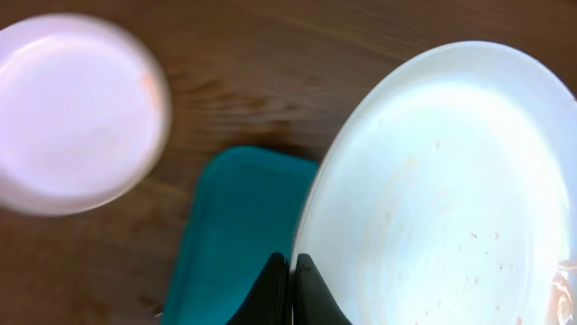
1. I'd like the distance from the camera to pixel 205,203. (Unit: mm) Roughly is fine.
300 mm
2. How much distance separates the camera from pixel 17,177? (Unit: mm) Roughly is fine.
278 mm
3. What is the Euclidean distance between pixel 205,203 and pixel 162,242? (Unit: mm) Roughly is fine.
58 mm
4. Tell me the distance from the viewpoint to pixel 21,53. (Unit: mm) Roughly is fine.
284 mm
